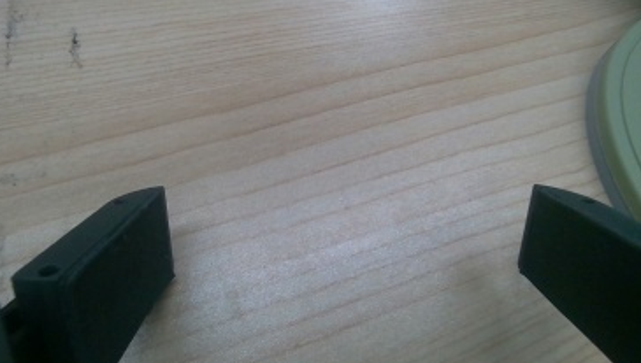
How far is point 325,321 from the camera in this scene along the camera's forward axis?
0.325ft

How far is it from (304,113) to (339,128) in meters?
0.013

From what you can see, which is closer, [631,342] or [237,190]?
[631,342]

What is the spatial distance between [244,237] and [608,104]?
0.126 meters

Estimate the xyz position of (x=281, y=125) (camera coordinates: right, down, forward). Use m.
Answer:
(-0.013, -0.018, 0.124)

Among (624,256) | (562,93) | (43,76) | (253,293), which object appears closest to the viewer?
(624,256)

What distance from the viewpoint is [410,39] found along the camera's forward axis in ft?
0.483

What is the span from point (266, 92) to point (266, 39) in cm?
2.4

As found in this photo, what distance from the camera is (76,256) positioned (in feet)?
0.197

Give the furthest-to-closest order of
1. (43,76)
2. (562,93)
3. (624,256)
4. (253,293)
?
(562,93)
(43,76)
(253,293)
(624,256)

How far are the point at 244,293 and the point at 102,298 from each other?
0.135 ft

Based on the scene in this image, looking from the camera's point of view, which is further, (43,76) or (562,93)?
(562,93)

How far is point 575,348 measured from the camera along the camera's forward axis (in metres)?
0.103

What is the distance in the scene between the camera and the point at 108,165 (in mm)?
110

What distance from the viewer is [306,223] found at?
4.33 inches

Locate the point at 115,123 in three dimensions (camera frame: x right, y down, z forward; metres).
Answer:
(-0.065, -0.018, 0.117)

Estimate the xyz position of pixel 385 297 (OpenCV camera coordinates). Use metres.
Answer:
(0.017, 0.031, 0.104)

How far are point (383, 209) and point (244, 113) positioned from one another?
5.4cm

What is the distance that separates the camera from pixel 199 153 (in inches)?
4.56

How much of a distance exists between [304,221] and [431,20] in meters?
0.100

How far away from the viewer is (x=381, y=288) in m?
0.105

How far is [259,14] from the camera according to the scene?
14.4cm

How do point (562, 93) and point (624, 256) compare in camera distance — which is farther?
point (562, 93)
